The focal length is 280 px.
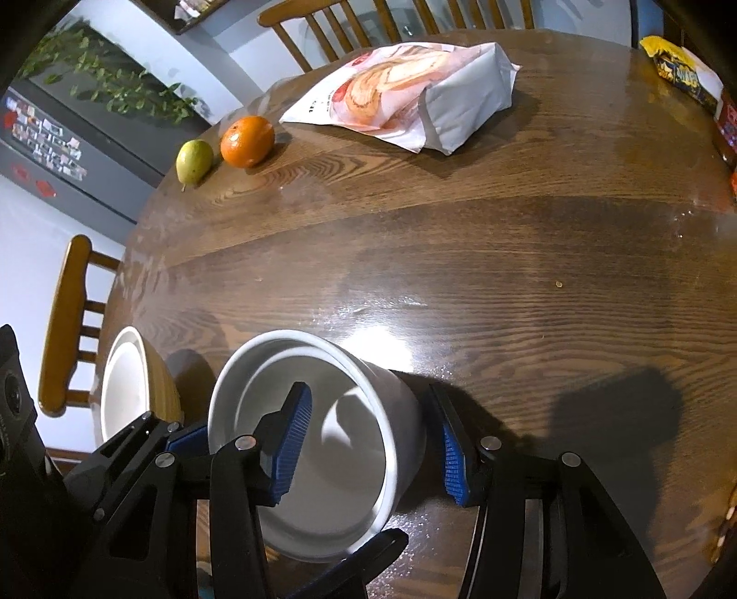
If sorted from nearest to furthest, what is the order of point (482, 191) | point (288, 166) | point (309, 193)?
point (482, 191), point (309, 193), point (288, 166)

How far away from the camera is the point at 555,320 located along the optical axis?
11.7 cm

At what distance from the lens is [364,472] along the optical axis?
0.421 feet

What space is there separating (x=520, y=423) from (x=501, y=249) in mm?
90

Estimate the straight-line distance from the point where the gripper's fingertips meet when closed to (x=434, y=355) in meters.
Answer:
0.04

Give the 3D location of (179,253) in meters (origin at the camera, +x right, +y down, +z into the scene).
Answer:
(-0.221, -0.073, 0.279)

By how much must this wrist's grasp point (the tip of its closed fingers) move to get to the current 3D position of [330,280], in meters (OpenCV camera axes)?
(-0.024, -0.058, 0.047)

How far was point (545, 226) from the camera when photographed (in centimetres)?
13.0

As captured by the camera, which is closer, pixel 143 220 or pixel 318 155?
pixel 318 155

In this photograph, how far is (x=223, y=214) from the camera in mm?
259

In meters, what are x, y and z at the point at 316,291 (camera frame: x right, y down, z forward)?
(-0.032, -0.015, 0.178)

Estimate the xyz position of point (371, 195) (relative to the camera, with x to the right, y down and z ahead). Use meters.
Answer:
(0.003, -0.082, 0.183)

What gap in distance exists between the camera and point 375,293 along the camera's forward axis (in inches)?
6.33

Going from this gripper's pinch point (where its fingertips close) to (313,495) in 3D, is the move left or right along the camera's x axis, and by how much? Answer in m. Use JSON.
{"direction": "left", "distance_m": 0.026}

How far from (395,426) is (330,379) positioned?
0.177 ft

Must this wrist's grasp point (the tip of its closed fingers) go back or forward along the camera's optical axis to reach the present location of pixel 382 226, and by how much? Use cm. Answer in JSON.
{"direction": "forward", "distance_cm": 4.3}

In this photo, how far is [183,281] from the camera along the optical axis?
25.6 centimetres

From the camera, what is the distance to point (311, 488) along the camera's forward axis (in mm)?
117

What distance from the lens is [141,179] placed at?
0.78m

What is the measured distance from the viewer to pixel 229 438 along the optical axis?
110 millimetres

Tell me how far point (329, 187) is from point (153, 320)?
25.5 centimetres

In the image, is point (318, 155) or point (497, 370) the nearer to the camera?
point (497, 370)

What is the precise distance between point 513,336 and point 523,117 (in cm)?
17.0

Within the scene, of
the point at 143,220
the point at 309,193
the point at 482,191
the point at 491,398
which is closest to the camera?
the point at 491,398

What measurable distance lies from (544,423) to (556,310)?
0.06 metres

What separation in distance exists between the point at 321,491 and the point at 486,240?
0.513ft
